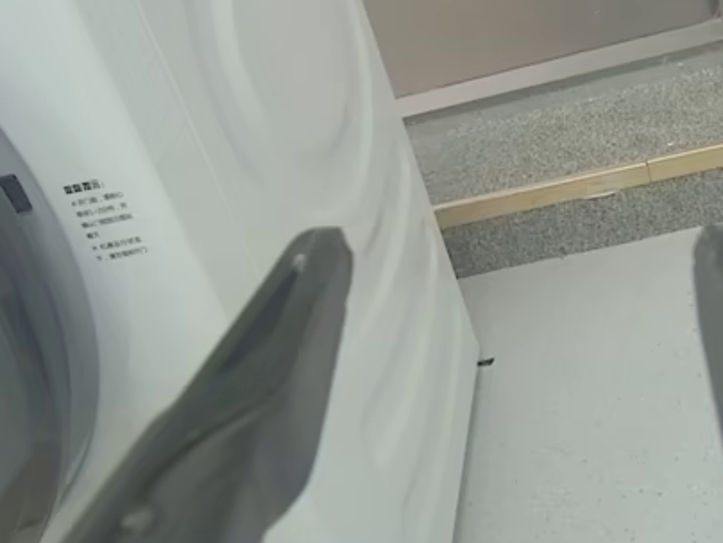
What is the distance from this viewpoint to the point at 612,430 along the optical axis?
0.870 m

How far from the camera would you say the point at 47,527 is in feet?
1.839

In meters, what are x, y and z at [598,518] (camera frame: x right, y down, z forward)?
(0.209, 0.216, 0.795)

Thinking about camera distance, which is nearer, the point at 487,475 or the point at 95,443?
the point at 95,443

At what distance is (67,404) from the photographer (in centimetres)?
52.0

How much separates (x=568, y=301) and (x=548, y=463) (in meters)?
0.256

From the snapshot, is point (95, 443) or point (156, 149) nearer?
point (156, 149)

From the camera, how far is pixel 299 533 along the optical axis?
584 mm

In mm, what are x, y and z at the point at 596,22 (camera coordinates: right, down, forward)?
(362, -385, 1305)

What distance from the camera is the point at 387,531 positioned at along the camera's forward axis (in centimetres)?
68.0

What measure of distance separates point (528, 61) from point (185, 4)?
92.5 cm

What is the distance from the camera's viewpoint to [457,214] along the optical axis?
3.783 ft

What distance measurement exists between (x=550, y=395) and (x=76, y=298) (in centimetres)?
56.7

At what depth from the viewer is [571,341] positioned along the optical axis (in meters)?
1.004

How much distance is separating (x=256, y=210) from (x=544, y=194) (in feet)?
2.056

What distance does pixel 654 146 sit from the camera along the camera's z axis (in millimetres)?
1101

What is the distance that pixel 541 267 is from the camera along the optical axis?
115.3 centimetres

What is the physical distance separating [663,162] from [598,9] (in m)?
0.348

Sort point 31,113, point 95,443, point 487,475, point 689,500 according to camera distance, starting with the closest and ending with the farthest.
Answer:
1. point 31,113
2. point 95,443
3. point 689,500
4. point 487,475

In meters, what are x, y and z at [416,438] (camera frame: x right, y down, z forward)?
(0.047, 0.136, 0.770)

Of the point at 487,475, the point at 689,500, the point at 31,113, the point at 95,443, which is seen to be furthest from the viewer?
the point at 487,475

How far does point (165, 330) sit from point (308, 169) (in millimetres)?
175
